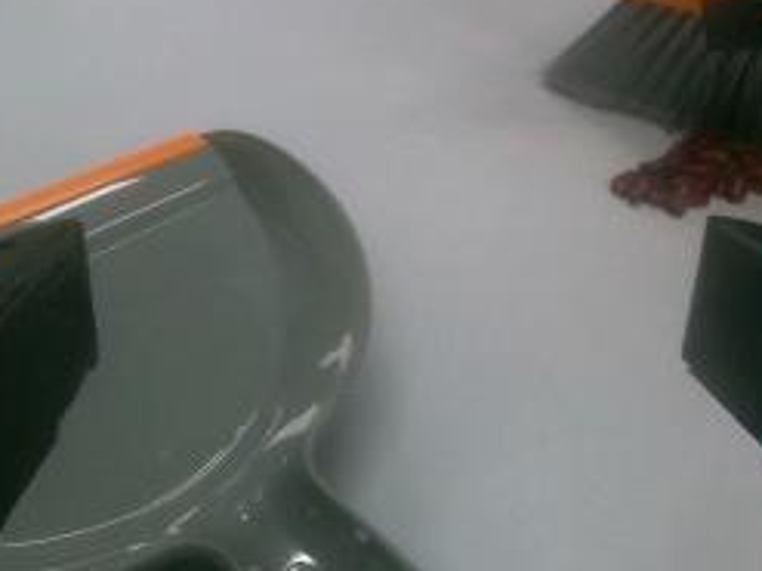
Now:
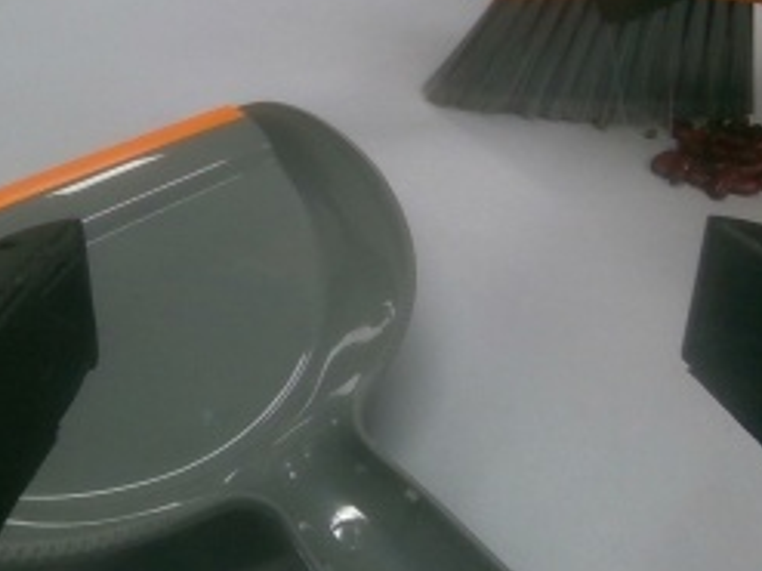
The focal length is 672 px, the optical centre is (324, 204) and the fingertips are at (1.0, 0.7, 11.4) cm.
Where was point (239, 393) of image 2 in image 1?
[194, 432]
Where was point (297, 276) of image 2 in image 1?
[257, 307]
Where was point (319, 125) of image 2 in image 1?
[280, 154]
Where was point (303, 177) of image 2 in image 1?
[264, 205]
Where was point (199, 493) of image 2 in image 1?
[150, 539]
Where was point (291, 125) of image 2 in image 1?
[253, 153]
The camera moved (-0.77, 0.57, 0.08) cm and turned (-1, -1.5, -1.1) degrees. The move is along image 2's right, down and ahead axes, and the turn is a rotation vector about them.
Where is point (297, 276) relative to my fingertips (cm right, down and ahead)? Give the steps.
Same point in image 1: (257, 307)
Lens distortion: small
Corrected for the turn = (257, 307) rotated by (1, 1.5, 1.1) degrees = (273, 294)
Parallax in x = 273 − 297 = -24 px
Pixels from centre = 273 − 324 = -51 px
Depth = (focal length × move right − pixels from centre × move ahead) / parallax = (672 × (-0.77) − (-51) × 0.08) / (-24) = (-517.44 − (-4.08)) / (-24) = -513.36 / (-24) = 21.4 cm
Right of the camera = (x − centre x) × depth / focal length = (297 − 324) × 21.4 / 672 = -0.9 cm
Down from the camera = (y − centre y) × depth / focal length = (276 − 204) × 21.4 / 672 = 2.3 cm
From the fingertips = (right, down, depth) − fingertips = (-0.9, 2.3, 21.4) − (1.0, 0.7, 11.4) = (-1.9, 1.6, 10.0) cm
Would closing now pinch that exact spot? no
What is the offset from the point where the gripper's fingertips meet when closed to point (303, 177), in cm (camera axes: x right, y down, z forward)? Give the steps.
Same point in image 1: (264, 205)
Lens distortion: small
Corrected for the turn = (264, 205) rotated by (1, 1.5, 1.1) degrees = (282, 192)
Parallax in x = 282 − 303 = -21 px
Pixels from centre = 282 − 324 = -42 px
Depth = (focal length × move right − pixels from centre × move ahead) / parallax = (672 × (-0.77) − (-42) × 0.08) / (-21) = (-517.44 − (-3.36)) / (-21) = -514.08 / (-21) = 24.5 cm
Right of the camera = (x − centre x) × depth / focal length = (303 − 324) × 24.5 / 672 = -0.8 cm
Down from the camera = (y − centre y) × depth / focal length = (177 − 204) × 24.5 / 672 = -1.0 cm
From the fingertips = (right, down, depth) − fingertips = (-0.8, -1.0, 24.5) − (1.0, 0.7, 11.4) = (-1.8, -1.7, 13.1) cm
Would closing now pinch that exact spot? no
